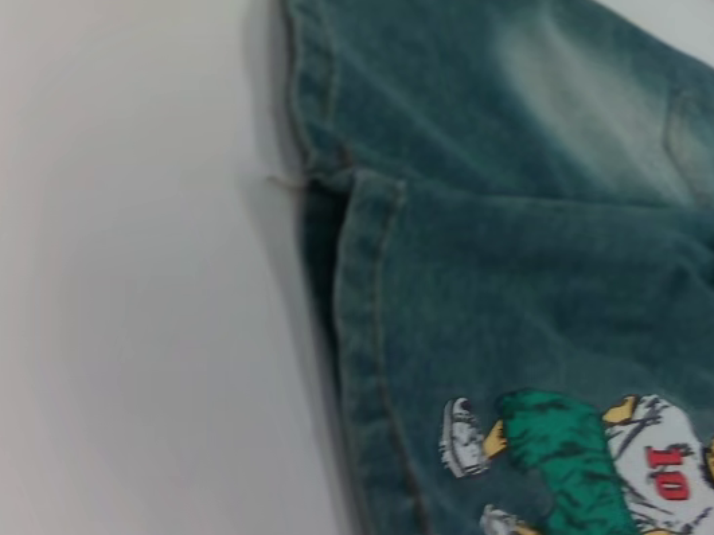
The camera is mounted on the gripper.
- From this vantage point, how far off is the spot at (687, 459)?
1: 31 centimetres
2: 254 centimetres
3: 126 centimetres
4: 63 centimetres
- 1
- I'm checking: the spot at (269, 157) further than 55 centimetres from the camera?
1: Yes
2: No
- 2
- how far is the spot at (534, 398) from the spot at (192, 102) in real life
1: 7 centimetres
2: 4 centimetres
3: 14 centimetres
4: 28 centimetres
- 3
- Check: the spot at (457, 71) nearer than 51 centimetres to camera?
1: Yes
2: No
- 1
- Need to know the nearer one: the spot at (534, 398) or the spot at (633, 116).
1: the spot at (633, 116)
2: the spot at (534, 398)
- 2
